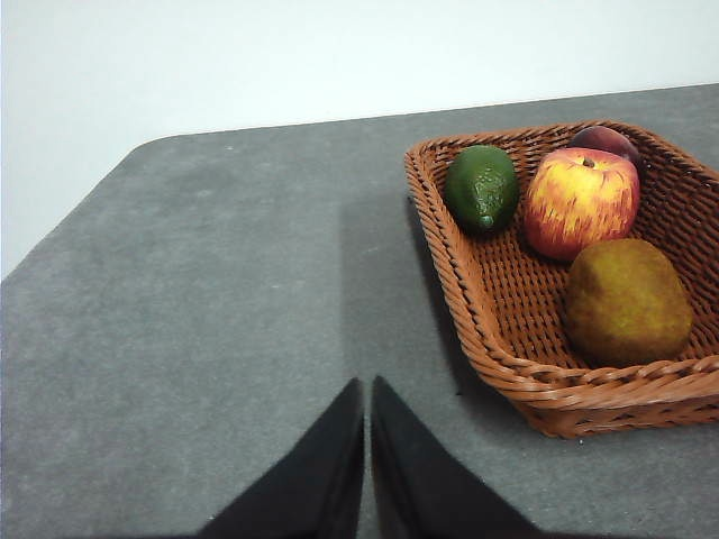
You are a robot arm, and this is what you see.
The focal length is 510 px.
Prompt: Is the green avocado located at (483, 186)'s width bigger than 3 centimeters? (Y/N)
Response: Y

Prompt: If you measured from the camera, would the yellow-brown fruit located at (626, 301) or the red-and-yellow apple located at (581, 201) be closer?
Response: The closer one is the yellow-brown fruit.

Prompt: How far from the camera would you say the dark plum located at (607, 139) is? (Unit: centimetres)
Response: Around 36.9 centimeters.

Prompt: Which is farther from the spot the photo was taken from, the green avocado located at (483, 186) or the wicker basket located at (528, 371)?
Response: The farther one is the green avocado.

